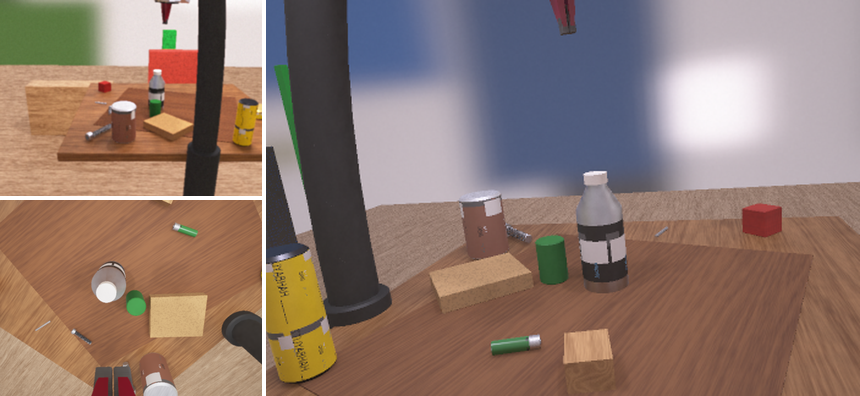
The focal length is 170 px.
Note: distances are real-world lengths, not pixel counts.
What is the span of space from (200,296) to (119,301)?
18.2 centimetres

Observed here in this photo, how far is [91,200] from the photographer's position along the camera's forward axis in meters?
0.346

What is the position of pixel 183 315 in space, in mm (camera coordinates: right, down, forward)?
(120, 40, 412)

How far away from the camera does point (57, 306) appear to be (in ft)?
1.362

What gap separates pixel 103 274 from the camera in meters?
0.276

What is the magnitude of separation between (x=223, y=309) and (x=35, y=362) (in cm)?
161.2

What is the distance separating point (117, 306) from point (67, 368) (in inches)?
9.65

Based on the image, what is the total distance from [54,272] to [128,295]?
183mm

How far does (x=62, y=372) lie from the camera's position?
1.526 metres

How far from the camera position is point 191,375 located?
1.589 meters

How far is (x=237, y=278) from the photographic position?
0.415 m

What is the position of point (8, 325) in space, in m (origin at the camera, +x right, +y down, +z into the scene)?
(-0.327, 0.075, 0.428)

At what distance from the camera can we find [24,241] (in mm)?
362

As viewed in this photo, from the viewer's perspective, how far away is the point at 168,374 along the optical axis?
407 mm

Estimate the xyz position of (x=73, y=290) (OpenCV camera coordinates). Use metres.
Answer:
(-0.140, -0.018, 0.404)

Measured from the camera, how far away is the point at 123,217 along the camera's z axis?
360 millimetres
